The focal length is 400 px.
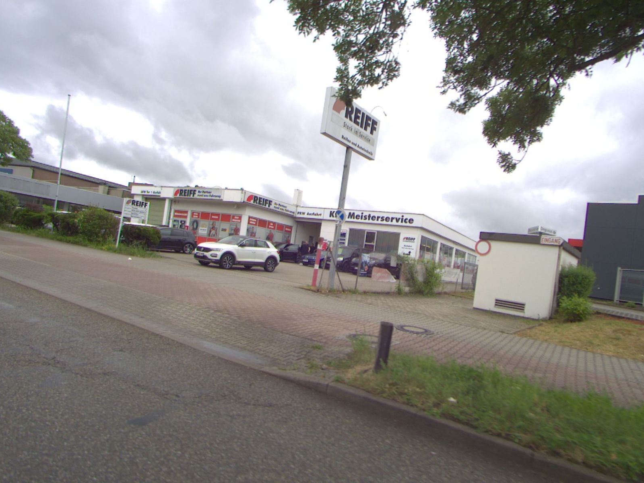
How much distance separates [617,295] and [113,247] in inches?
980

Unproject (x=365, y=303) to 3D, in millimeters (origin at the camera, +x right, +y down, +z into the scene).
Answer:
(1297, 1769, 11641)

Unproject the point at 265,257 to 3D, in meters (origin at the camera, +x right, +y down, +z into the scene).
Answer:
(-2.68, 0.74, 19.03)

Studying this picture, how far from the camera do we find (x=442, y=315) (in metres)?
11.1

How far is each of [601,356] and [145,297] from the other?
9.65m

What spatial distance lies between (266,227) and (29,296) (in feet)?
81.5

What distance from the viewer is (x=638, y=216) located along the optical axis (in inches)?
796

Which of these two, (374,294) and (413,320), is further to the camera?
(374,294)

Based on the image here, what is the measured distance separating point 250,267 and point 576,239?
1973 cm

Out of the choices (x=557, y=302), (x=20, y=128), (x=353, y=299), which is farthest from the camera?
(x=20, y=128)

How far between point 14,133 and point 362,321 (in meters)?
20.2

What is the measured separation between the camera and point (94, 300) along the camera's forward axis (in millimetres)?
8002

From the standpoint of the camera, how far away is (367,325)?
8482mm

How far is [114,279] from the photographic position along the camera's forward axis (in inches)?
411

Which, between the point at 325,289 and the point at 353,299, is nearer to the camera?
the point at 353,299

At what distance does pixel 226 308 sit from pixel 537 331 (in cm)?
817

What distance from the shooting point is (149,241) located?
19159 mm

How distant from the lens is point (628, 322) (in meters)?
11.1

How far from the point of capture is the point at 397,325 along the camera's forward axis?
8.61 m

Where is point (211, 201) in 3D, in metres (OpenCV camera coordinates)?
(-8.60, -2.98, 31.66)

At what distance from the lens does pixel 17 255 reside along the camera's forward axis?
13327mm

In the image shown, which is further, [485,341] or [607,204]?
[607,204]

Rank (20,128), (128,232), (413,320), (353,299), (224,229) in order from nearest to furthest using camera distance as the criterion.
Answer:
(413,320) → (353,299) → (128,232) → (20,128) → (224,229)
